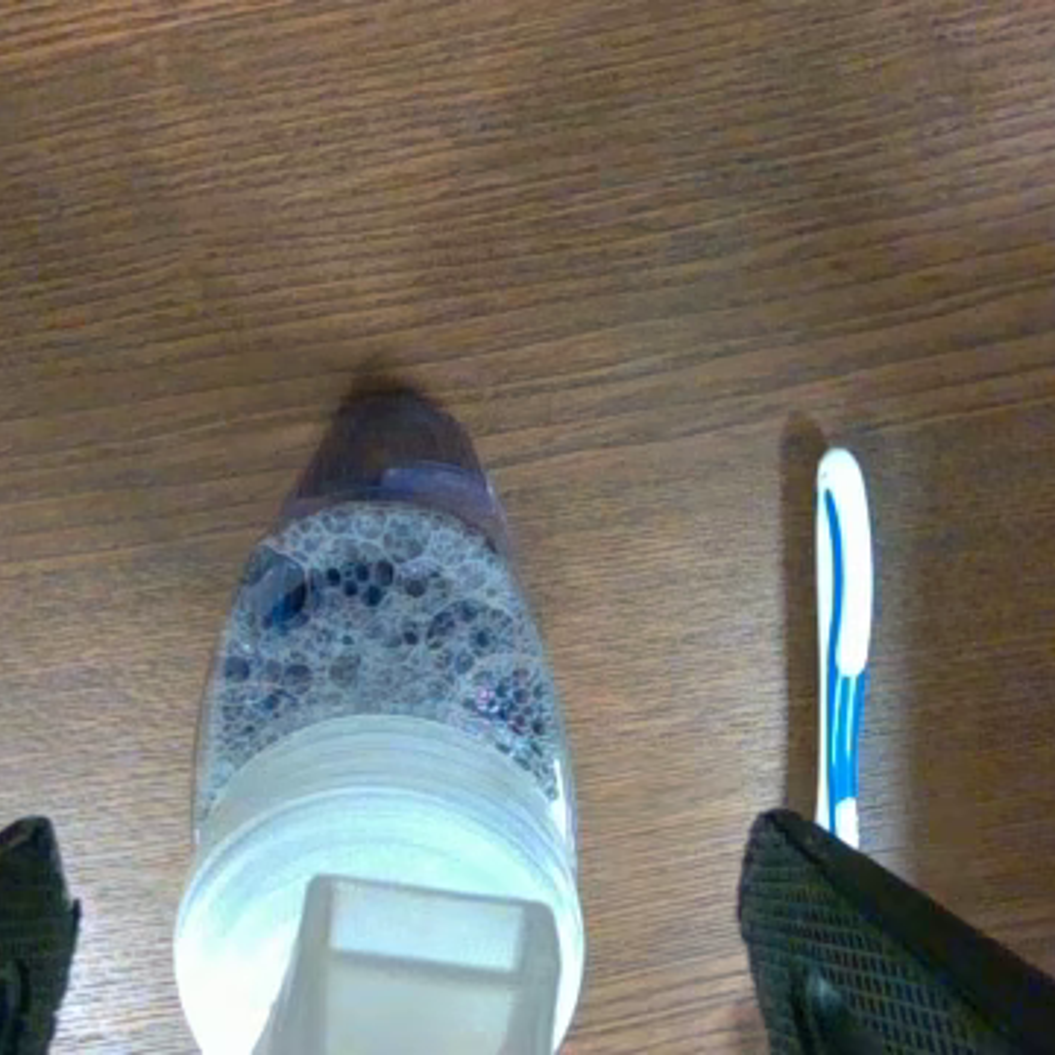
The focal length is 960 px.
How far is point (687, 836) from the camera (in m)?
0.229
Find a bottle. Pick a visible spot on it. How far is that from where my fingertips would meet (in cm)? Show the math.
Where the fingertips would meet: at (405, 865), depth ≈ 9.5 cm
Bottle: at (376, 936), depth ≈ 8.4 cm
Forward = object depth - fingertip depth = 8.4 - 9.5 = -1.1 cm
Right of the fingertips ≈ -0.2 cm
Down from the fingertips ≈ 0.2 cm
Total distance = sqrt(forward^2 + right^2 + down^2) = sqrt((-1.1)^2 + (-0.2)^2 + 0.2^2) = 1.1 cm
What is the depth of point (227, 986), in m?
0.093
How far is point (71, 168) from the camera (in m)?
0.194
